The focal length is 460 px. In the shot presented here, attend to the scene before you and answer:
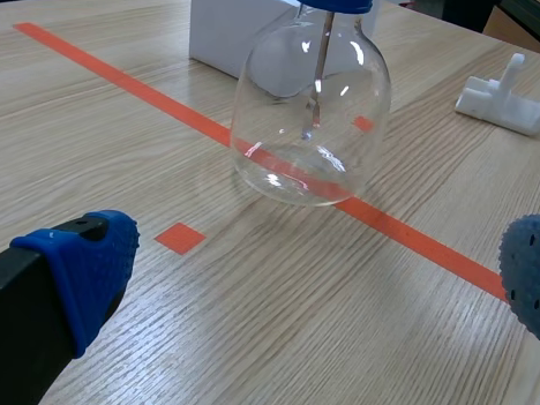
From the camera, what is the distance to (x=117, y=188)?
10.63 inches

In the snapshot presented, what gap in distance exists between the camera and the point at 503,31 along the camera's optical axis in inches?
48.24

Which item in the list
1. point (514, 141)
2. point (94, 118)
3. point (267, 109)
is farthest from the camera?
point (514, 141)

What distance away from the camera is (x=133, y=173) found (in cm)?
28.4

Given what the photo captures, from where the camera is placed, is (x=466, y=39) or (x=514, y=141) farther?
(x=466, y=39)

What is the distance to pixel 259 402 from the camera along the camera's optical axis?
0.176 m

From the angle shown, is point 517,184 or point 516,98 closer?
point 517,184

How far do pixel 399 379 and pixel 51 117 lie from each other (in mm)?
282

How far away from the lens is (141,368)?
0.180 meters

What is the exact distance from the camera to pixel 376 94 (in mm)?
250

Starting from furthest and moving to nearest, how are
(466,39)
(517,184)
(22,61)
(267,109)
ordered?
(466,39) → (22,61) → (517,184) → (267,109)

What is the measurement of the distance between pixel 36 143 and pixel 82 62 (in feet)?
0.447

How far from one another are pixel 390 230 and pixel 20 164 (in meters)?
0.228

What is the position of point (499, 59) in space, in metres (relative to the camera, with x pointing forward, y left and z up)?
(0.621, -0.309, 0.193)

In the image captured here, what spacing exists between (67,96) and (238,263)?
0.690 ft

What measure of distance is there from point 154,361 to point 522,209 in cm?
27.7

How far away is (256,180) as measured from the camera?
0.911 ft

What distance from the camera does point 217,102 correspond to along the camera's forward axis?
0.383m

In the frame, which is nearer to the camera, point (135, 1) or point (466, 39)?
point (135, 1)

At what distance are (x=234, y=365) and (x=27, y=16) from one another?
0.441 metres

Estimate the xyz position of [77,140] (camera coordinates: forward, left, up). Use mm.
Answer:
(305, 127, 41)

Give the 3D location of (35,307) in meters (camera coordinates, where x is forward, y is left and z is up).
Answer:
(0.077, 0.041, -0.018)

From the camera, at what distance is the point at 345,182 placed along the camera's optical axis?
10.62 inches
